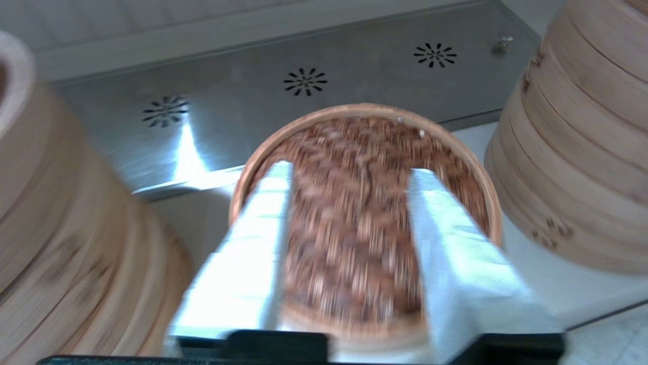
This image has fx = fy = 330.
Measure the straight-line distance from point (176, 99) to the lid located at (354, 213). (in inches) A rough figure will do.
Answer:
19
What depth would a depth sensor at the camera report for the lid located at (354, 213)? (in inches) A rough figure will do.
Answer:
14
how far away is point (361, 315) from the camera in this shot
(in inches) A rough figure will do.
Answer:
12
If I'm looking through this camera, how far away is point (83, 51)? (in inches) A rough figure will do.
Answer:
28
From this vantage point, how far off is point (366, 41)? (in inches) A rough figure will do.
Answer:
28
